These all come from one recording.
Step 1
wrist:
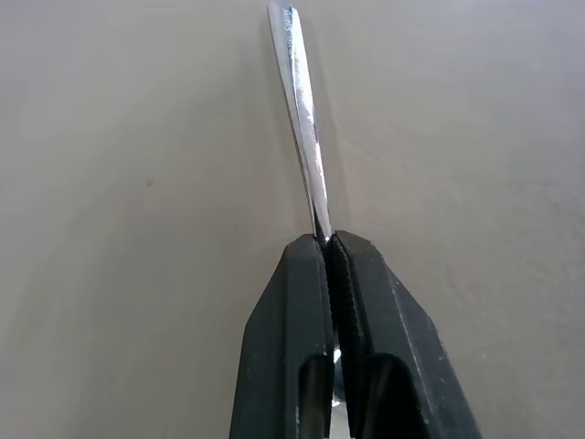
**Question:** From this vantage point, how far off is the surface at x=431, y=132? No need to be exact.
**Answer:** 0.11 m

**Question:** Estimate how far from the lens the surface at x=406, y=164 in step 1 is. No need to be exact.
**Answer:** 0.11 m

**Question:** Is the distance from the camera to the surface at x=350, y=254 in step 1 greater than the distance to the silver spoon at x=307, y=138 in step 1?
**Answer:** No

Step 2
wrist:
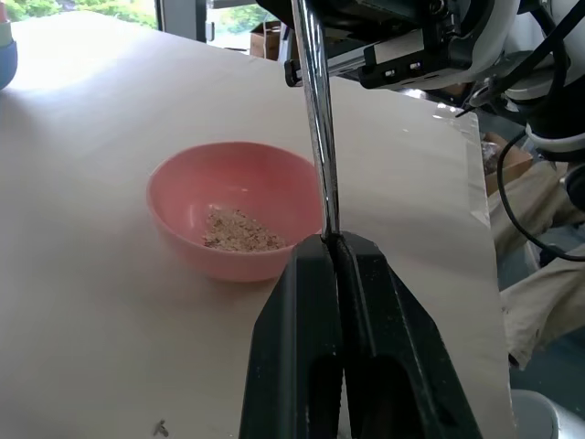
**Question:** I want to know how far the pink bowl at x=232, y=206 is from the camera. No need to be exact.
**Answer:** 0.30 m

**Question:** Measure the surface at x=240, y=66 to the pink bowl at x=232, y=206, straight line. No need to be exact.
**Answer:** 0.38 m

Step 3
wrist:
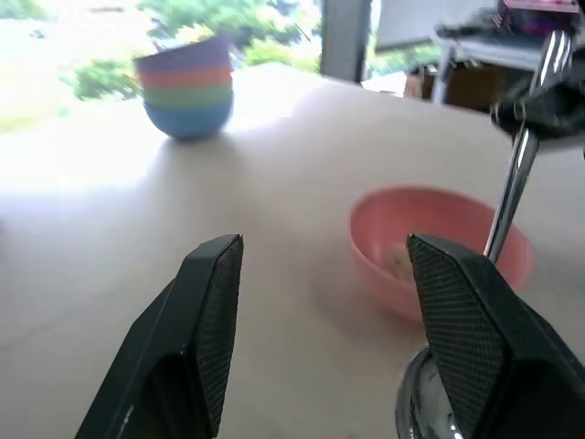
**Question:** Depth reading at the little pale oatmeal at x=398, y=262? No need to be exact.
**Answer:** 0.29 m

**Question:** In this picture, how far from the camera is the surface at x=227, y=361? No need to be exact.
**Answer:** 0.08 m

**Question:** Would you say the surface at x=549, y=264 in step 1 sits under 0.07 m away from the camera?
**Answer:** No

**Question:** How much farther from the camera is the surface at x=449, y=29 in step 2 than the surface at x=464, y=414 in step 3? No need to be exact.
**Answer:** 0.05 m

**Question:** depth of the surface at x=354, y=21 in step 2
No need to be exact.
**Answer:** 0.12 m

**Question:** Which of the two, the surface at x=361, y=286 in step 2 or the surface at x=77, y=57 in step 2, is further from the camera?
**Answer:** The surface at x=77, y=57 in step 2

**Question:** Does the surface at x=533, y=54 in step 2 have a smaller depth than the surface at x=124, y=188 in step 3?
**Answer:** Yes

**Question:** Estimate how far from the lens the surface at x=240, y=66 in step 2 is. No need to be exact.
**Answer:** 0.59 m

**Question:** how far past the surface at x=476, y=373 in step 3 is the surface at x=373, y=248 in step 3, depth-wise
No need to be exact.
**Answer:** 0.24 m

